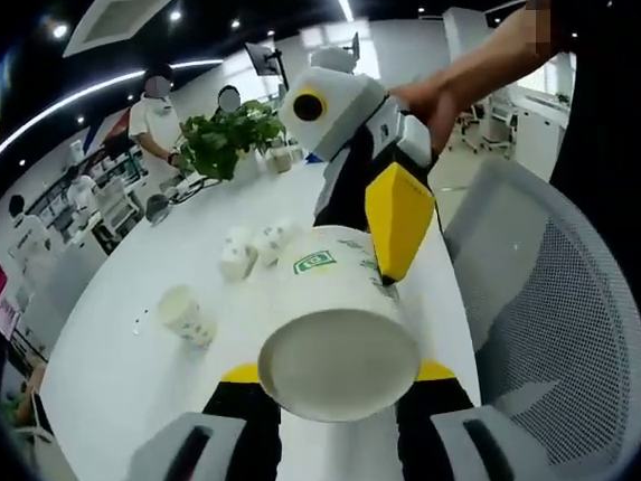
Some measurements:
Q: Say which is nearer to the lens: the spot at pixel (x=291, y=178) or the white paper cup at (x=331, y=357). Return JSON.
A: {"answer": "white paper cup at (x=331, y=357)"}
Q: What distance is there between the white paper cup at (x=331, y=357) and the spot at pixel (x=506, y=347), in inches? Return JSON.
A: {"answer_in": 11.0}
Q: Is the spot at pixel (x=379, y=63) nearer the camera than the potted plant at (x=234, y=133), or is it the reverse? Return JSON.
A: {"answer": "potted plant at (x=234, y=133)"}
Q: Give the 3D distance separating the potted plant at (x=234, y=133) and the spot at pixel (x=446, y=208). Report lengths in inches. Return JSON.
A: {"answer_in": 66.7}
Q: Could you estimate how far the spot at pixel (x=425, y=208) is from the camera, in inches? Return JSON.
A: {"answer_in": 4.2}
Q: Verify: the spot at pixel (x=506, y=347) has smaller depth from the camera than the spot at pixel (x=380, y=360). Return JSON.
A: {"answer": false}
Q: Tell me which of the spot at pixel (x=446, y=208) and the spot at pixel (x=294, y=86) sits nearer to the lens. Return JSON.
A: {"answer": "spot at pixel (x=294, y=86)"}
